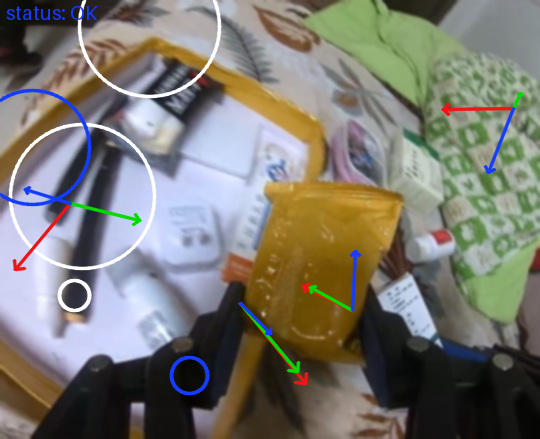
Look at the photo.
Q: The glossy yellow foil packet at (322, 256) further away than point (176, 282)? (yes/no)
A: No
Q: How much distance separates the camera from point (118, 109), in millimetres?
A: 238 mm
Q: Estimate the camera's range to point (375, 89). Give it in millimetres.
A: 465 mm
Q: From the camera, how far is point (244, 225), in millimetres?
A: 227 mm
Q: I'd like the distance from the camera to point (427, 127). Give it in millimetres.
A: 415 mm
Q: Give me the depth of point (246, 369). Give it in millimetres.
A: 166 mm
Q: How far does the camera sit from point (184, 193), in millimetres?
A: 240 mm
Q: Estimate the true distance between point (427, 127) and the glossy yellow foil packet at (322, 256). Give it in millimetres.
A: 418 mm
